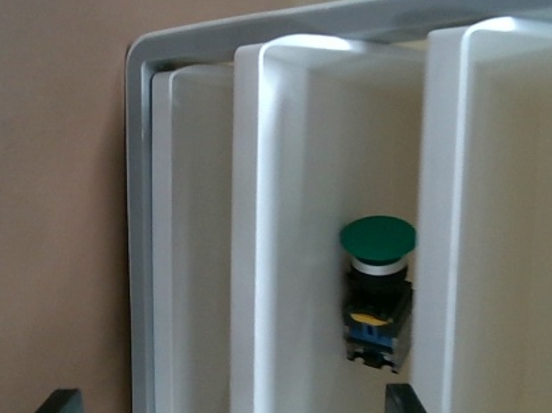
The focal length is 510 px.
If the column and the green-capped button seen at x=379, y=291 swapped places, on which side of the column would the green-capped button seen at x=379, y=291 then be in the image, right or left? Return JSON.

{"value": "left"}

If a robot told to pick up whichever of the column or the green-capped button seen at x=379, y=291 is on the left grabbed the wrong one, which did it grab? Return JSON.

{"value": "the green-capped button"}

